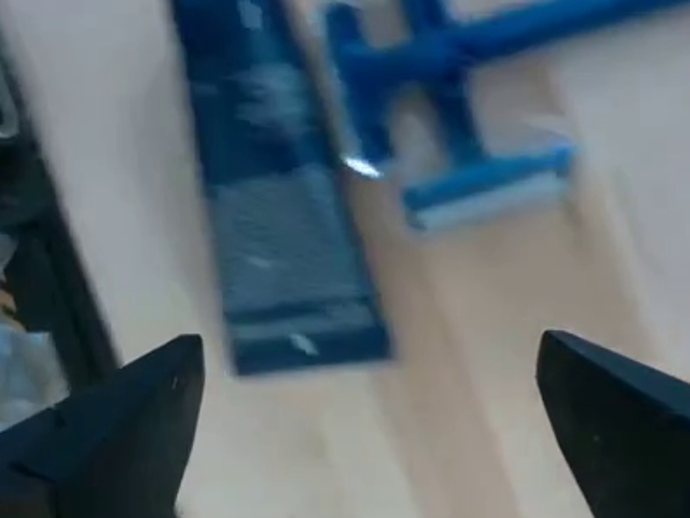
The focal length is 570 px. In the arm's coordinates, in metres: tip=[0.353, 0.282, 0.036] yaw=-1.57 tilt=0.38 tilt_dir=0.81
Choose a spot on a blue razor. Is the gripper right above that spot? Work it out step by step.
Blue razor: pixel (451, 46)
Spot straight below the gripper: (412, 327)
Gap right in the picture ≈ 0.009 m
Gap up in the picture ≈ 0.067 m
Picture right, in the arm's axes = (cos(yaw), sin(yaw)) = (cos(-1.57), sin(-1.57)) = (0.001, -1.000)
Picture up, in the arm's axes = (-sin(yaw), cos(yaw)) = (1.000, 0.001)
Move = gap right × picture right + gap up × picture up = 0.009 × (0.001, -1.000) + 0.067 × (1.000, 0.001) = (0.067, -0.009) m
Goal = tip + move = (0.353, 0.282) + (0.067, -0.009) = (0.420, 0.273) m
Length of the move = √(0.067² + (-0.009)²) = 0.068 m
Lined up (within 0.02 m)? 0.068 ≥ 0.02, so no
